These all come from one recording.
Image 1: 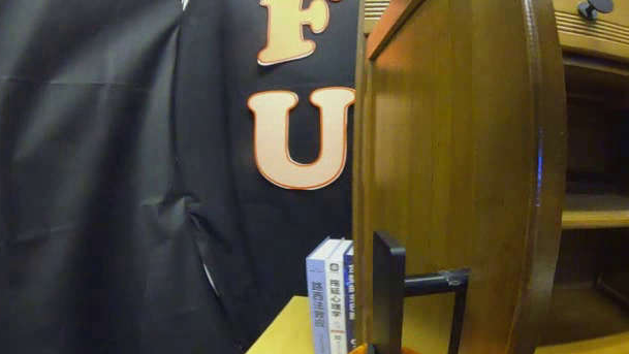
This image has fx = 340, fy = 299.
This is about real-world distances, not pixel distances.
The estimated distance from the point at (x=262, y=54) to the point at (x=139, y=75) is 28.6 centimetres.
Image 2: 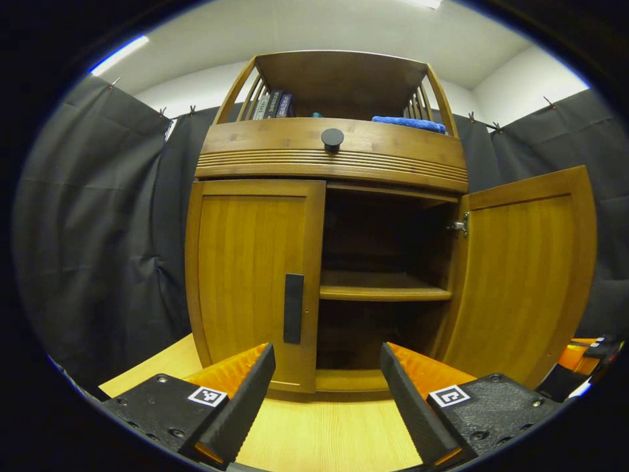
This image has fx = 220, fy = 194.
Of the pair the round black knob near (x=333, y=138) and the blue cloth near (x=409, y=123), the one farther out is the blue cloth.
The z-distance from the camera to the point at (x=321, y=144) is 38.7 centimetres.
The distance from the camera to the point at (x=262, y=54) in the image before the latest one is 63.9 centimetres.
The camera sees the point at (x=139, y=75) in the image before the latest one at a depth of 63.6 centimetres.
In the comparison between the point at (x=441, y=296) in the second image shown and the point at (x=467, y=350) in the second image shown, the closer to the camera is the point at (x=467, y=350) in the second image shown.
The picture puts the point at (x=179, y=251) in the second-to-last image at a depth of 69.2 centimetres.
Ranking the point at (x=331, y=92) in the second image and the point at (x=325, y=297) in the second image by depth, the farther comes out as the point at (x=331, y=92) in the second image.
